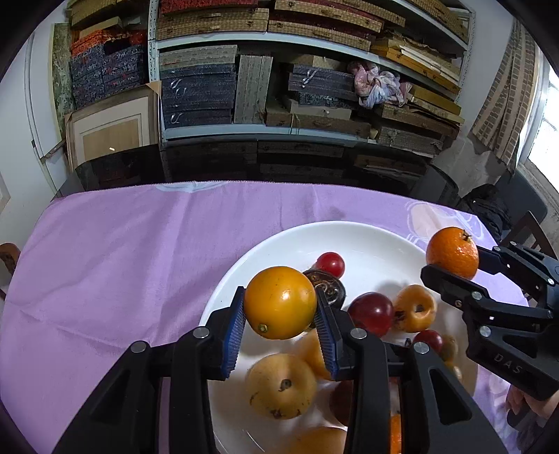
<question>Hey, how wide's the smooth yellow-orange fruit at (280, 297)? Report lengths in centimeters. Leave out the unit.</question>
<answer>3.6</answer>
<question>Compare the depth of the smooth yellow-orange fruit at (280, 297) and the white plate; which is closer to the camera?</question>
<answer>smooth yellow-orange fruit</answer>
